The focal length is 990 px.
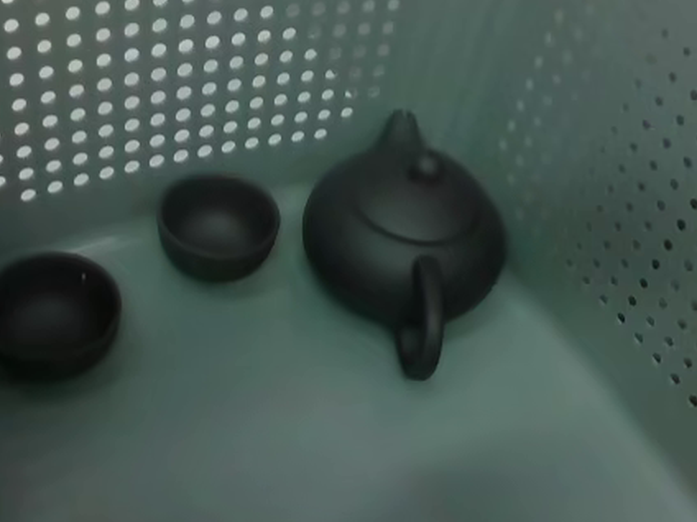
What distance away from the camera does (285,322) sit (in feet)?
1.344

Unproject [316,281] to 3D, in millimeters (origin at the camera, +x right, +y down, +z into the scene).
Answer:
(-14, 9, 426)

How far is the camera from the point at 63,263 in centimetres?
38.6

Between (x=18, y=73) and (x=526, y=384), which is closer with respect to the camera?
(x=18, y=73)

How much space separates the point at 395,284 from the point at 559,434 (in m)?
0.089

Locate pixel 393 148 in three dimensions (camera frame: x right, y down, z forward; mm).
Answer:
(19, -48, 424)

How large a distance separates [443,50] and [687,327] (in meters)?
0.152

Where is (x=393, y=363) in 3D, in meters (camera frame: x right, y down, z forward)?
(0.018, 0.042, 0.406)

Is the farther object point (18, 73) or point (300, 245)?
point (300, 245)

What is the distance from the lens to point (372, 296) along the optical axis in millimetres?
397

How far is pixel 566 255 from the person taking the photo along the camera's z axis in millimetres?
413

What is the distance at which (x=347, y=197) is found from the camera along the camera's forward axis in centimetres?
40.8

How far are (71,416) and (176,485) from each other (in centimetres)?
4.7

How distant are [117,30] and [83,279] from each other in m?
0.101

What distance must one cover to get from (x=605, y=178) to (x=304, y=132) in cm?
12.7

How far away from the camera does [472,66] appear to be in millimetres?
426

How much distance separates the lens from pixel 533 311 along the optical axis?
436 mm

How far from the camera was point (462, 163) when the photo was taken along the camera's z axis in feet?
1.505

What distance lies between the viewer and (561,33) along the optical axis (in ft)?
1.260

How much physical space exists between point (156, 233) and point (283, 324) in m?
0.068
